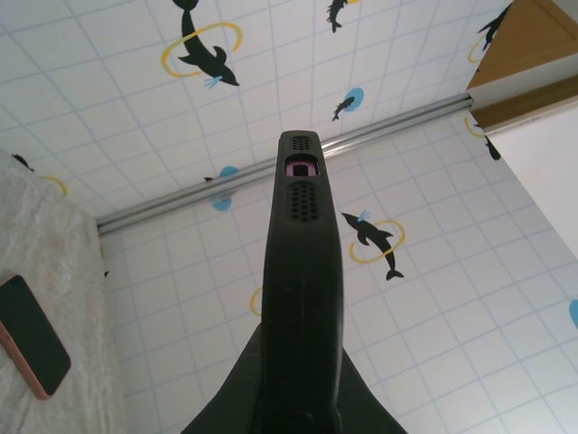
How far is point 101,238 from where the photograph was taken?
2.628 ft

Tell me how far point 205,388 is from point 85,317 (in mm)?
258

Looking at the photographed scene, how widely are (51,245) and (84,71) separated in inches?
10.68

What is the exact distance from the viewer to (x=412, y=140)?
884 millimetres

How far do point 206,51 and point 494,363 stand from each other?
757mm

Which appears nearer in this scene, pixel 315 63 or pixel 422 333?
pixel 315 63

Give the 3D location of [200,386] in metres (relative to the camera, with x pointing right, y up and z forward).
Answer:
(-0.167, -0.322, 0.676)

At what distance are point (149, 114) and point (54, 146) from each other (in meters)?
0.162

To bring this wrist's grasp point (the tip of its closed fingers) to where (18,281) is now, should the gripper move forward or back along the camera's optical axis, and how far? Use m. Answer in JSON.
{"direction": "forward", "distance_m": 0.340}

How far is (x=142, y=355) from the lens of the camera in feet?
2.303

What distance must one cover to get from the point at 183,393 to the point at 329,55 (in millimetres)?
684

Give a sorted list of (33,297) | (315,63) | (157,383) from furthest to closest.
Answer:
(157,383) > (315,63) > (33,297)

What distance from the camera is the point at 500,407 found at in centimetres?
64.3

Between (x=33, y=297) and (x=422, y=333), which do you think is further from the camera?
(x=422, y=333)

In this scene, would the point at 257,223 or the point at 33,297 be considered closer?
the point at 33,297

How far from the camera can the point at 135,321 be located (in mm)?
730

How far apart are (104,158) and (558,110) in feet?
5.121

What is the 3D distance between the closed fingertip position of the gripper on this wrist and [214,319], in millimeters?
672

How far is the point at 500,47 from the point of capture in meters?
1.299

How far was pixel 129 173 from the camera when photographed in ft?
2.317

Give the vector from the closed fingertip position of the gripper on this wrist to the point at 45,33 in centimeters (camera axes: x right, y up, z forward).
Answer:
(-30.1, 26.1, 33.7)

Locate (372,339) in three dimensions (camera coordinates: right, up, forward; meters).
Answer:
(0.168, -0.239, 0.700)

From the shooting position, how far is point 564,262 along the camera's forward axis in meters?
0.746

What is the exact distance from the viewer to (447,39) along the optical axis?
27.95 inches

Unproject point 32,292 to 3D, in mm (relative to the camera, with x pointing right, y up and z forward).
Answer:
(-344, -99, 473)

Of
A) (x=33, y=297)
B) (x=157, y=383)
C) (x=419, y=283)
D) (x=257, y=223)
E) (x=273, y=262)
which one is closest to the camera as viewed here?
(x=273, y=262)

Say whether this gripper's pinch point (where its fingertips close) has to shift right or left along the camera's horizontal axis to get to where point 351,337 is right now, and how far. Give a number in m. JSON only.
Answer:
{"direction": "right", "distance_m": 0.125}
